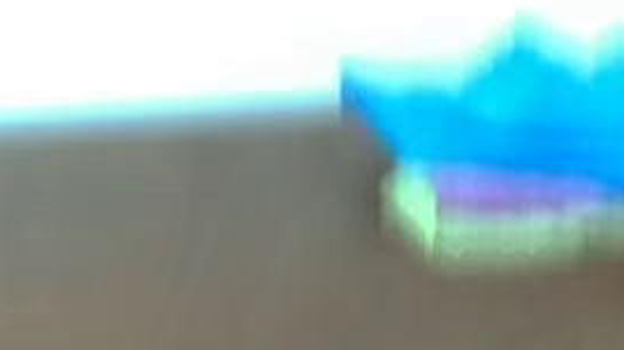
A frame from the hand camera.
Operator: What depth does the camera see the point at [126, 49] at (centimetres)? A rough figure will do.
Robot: approx. 63 centimetres
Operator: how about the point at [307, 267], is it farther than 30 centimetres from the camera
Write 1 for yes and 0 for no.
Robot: 1
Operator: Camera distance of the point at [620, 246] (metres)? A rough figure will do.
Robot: approx. 0.50 metres
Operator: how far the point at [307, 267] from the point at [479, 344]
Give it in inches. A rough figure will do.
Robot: approx. 5 inches
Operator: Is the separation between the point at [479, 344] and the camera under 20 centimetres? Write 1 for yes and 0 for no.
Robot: 0
